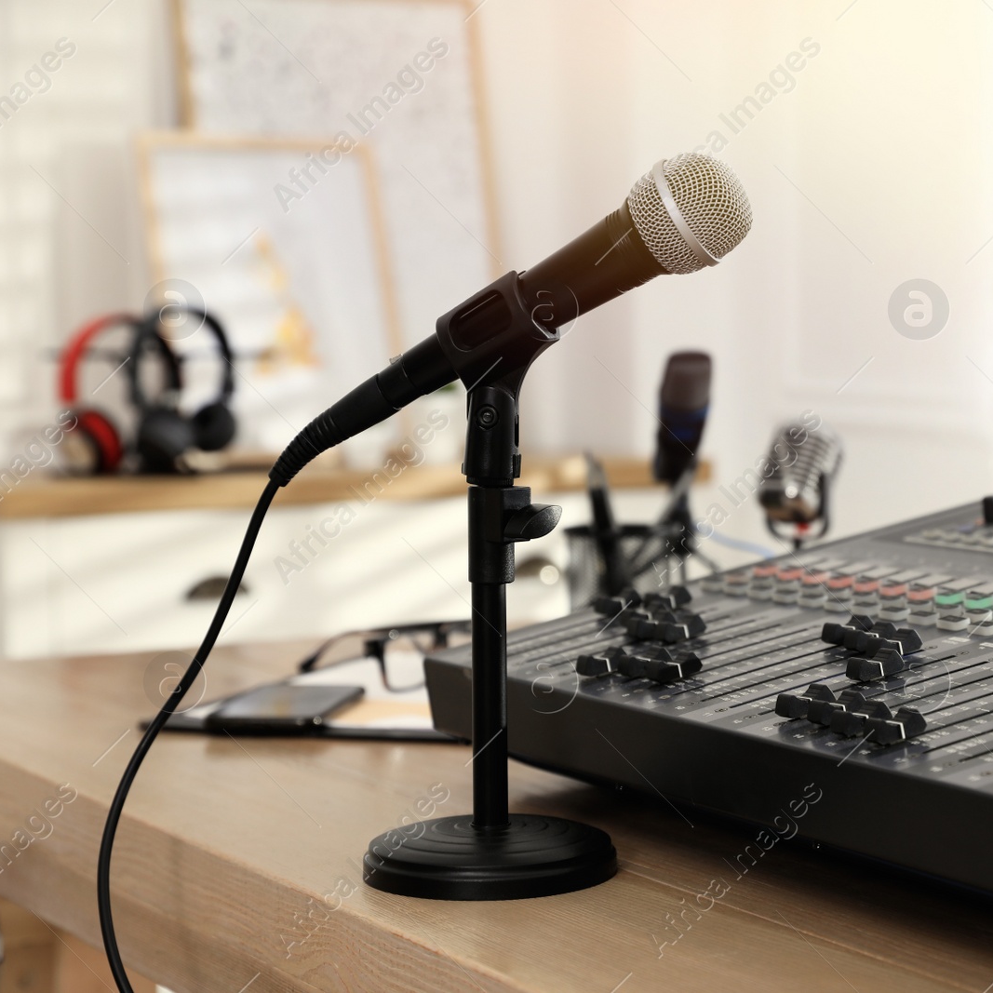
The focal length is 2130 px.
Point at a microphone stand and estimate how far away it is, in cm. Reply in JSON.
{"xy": [492, 563], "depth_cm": 101.5}
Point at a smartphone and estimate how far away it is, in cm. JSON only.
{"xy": [281, 709], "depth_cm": 128.9}
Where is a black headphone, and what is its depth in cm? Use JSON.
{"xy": [165, 407], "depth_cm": 250.7}
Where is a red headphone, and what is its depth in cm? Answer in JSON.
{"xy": [87, 419], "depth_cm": 248.7}
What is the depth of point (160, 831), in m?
1.089
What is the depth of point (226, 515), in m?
2.509
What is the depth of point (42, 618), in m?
2.399
